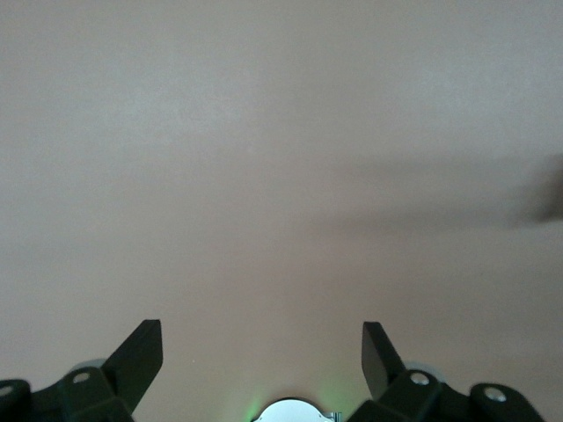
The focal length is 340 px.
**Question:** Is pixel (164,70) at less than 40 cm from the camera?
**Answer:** No.

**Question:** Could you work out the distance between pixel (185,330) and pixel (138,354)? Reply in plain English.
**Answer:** Straight line: 59.8 cm.

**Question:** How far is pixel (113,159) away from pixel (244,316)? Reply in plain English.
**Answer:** About 38.2 cm.

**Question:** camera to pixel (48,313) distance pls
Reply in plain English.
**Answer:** That's 68.0 cm.

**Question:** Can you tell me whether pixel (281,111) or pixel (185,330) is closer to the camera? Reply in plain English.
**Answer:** That's pixel (281,111).

